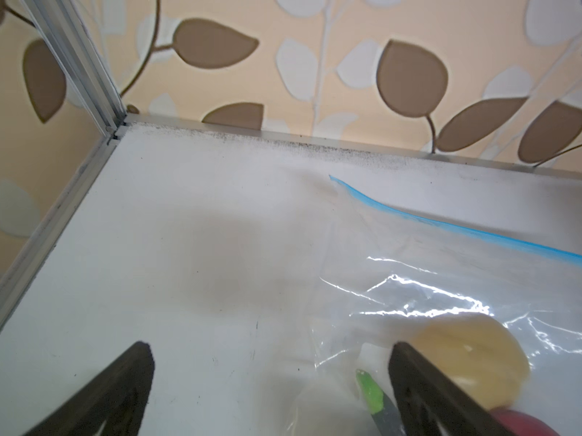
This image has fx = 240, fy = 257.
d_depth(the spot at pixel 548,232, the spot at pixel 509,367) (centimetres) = 14.1
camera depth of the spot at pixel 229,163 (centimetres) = 32.5
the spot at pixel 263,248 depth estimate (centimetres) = 26.8
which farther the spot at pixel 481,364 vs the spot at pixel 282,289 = spot at pixel 282,289
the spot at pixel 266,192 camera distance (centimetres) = 30.8
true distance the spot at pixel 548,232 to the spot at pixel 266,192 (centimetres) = 35.4
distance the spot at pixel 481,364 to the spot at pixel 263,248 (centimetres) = 19.7
